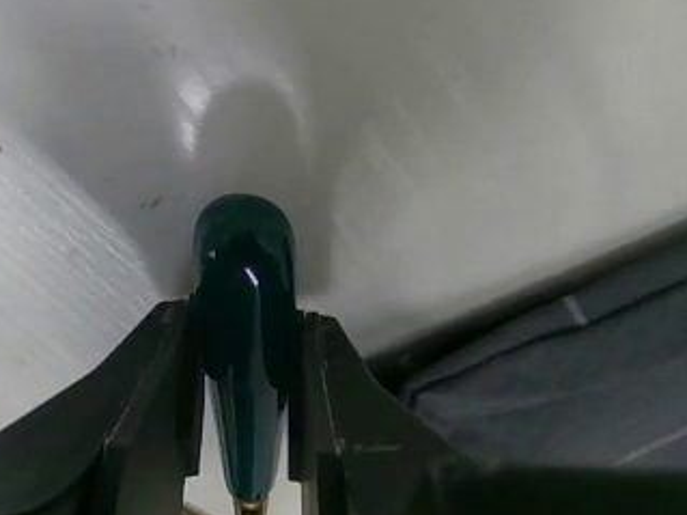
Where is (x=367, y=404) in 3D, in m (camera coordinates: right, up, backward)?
(0.003, -0.017, -0.100)

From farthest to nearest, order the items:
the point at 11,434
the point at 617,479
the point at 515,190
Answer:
1. the point at 515,190
2. the point at 11,434
3. the point at 617,479

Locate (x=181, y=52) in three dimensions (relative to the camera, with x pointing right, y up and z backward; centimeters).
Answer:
(-2.2, 2.8, -11.5)

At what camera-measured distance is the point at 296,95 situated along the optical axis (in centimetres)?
12.2

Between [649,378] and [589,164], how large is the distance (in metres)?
0.06

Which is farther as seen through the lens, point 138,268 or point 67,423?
point 138,268

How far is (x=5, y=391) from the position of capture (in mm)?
165

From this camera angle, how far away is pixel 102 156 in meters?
0.13

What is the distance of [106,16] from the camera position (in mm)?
109

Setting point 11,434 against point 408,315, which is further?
point 408,315

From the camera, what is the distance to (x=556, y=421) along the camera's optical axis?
18.0cm

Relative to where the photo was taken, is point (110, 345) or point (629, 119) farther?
point (110, 345)

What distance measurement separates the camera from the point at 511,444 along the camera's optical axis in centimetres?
18.4

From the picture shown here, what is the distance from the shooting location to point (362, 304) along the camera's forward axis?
157mm

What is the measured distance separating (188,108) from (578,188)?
65mm

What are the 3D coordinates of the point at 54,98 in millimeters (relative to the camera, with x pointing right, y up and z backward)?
(-41, 23, -118)

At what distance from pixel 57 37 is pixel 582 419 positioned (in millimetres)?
129

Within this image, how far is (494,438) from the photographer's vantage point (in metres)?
0.18

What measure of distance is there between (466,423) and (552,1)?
8.9cm

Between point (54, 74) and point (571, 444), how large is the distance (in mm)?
134

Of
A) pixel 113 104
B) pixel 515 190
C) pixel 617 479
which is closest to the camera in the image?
pixel 617 479

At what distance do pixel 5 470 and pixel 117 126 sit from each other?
0.06 meters

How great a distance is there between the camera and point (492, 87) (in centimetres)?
12.5
